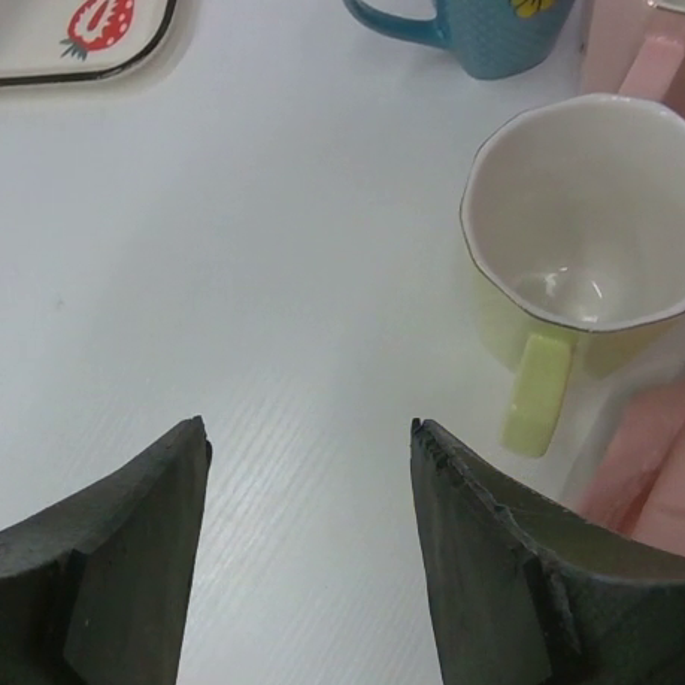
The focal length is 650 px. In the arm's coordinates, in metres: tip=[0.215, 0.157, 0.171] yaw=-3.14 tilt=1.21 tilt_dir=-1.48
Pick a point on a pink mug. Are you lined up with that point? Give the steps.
Pink mug: pixel (682, 52)
Where the gripper would land if it went straight down: (387, 500)
Gap right in the picture ≈ 0.119 m
Gap up in the picture ≈ 0.139 m
Picture right, in the arm's axes = (cos(yaw), sin(yaw)) = (cos(-3.14), sin(-3.14)) = (-1.000, -0.002)
Picture up, in the arm's axes = (-sin(yaw), cos(yaw)) = (0.002, -1.000)
Move = gap right × picture right + gap up × picture up = 0.119 × (-1.000, -0.002) + 0.139 × (0.002, -1.000) = (-0.119, -0.139) m
Target = tip + move = (0.215, 0.157) + (-0.119, -0.139) = (0.096, 0.018) m
Length of the move = √((-0.119)² + (-0.139)²) = 0.183 m
Lined up (within 0.02 m)? 0.183 ≥ 0.02, so no
